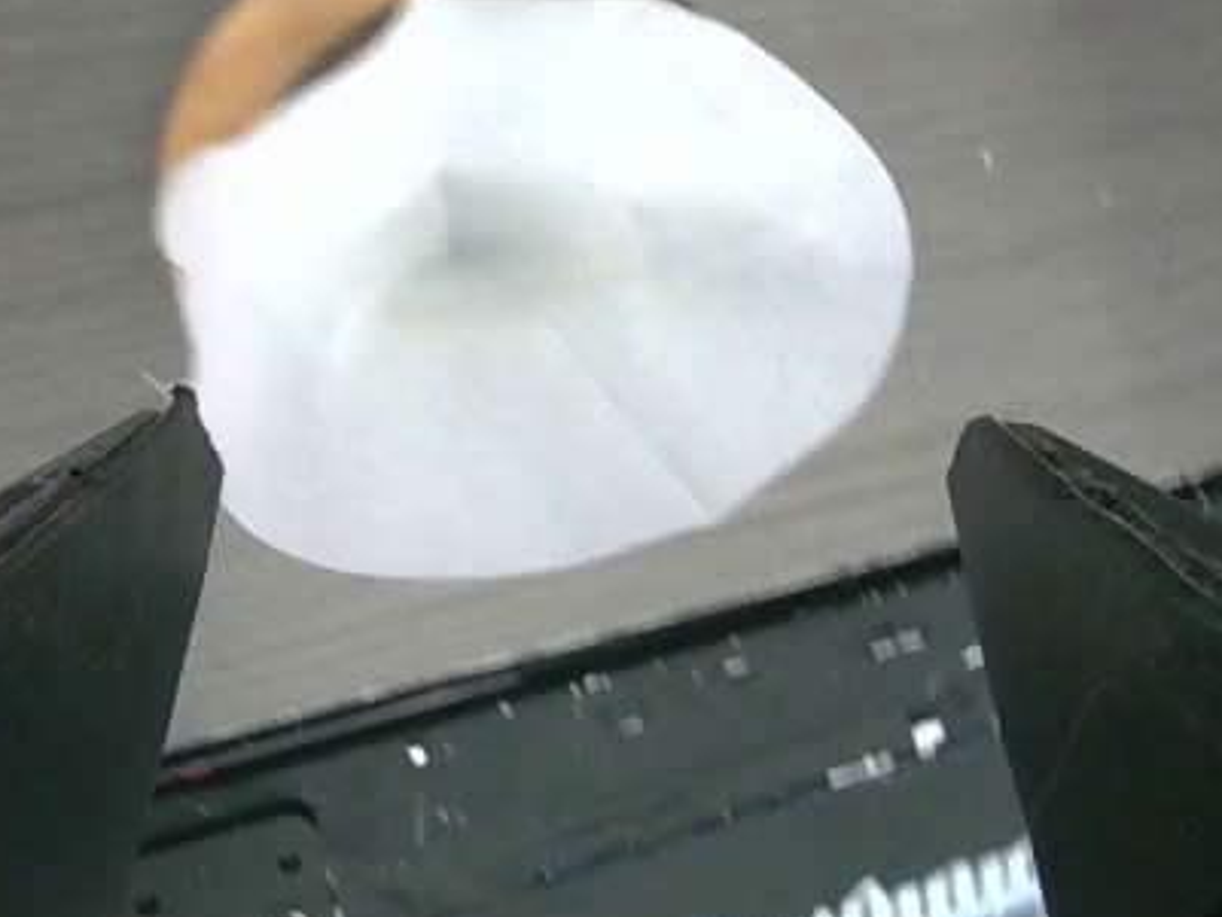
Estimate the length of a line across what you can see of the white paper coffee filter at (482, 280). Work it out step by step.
Actual size ≈ 11.2 cm
Edges: (189, 347), (890, 187)
Size in pixels = sqrt((890 - 189)^2 + (347 - 187)^2) = 719 px
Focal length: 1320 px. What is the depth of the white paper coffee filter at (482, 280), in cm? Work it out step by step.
Distance from the camera = focal length * actual size / size in pixels = 1320 * 11.2 / 719 = 20.6 cm
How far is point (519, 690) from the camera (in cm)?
41.1
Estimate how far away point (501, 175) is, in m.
0.208
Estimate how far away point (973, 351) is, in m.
0.451
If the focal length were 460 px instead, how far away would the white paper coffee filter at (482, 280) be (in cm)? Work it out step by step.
Distance from the camera = focal length * actual size / size in pixels = 460 * 11.2 / 719 = 7.2 cm
